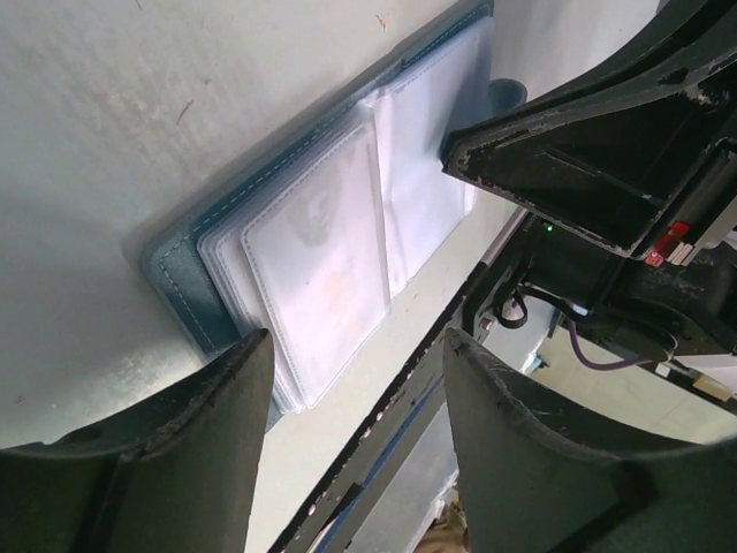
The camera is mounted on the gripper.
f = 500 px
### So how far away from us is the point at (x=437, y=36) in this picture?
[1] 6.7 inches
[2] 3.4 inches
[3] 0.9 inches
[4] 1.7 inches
1

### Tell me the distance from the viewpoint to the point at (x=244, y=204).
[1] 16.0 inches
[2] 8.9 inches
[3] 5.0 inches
3

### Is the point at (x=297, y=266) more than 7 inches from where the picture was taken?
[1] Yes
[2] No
2

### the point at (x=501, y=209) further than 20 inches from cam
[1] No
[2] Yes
1

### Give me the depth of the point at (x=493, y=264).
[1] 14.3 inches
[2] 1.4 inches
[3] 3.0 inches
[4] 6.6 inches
1

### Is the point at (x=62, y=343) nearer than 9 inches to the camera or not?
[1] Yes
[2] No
1

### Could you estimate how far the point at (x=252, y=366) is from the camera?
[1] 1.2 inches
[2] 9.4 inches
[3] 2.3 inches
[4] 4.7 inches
4

